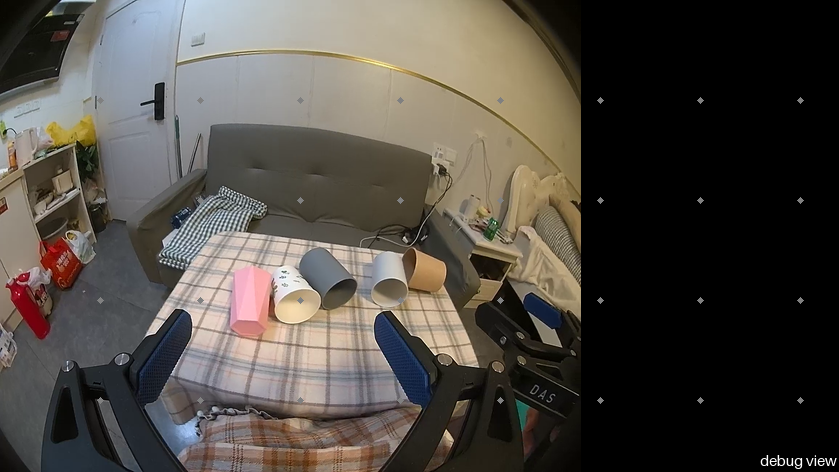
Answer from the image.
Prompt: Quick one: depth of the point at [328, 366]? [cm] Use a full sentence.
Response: From the viewpoint of this photo, the point at [328, 366] is 28.2 centimeters away.

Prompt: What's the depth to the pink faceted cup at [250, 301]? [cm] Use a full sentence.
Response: In camera coordinates, the pink faceted cup at [250, 301] has a depth of 30.9 centimeters.

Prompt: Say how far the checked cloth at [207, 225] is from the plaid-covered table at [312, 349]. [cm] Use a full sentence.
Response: Between the checked cloth at [207, 225] and the plaid-covered table at [312, 349], the distance is 72.6 centimeters.

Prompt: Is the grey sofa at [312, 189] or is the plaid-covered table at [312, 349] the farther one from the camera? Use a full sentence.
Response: Between the grey sofa at [312, 189] and the plaid-covered table at [312, 349], the one lying at greater depth is the grey sofa.

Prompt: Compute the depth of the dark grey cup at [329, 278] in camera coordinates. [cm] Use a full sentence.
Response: The distance between the camera and the dark grey cup at [329, 278] comes out to 35.2 centimeters.

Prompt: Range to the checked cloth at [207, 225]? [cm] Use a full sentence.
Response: The distance between the camera and the checked cloth at [207, 225] comes out to 89.0 centimeters.

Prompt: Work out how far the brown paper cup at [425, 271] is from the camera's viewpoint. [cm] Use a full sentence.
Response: The depth of the brown paper cup at [425, 271] is 38.2 centimeters.

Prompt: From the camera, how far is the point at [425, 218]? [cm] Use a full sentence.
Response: The camera is separated from the point at [425, 218] by 97.0 centimeters.

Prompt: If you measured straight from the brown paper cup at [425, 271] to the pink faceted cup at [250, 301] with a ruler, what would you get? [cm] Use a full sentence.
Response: The brown paper cup at [425, 271] and the pink faceted cup at [250, 301] are 34.3 centimeters apart.

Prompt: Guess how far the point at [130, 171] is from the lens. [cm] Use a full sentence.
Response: From where the picture was taken, the point at [130, 171] is about 132.7 centimeters away.

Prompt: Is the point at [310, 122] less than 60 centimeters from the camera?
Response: No.

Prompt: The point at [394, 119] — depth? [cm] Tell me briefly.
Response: The point at [394, 119] is at a depth of 89.3 centimeters.

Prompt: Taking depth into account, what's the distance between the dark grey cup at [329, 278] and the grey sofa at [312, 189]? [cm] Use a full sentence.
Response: In the real scene, the dark grey cup at [329, 278] and the grey sofa at [312, 189] are separated by 77.1 centimeters, point to point.

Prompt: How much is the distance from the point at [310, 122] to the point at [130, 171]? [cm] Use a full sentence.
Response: A straight line from the point at [310, 122] to the point at [130, 171] would be 132.4 centimeters long.

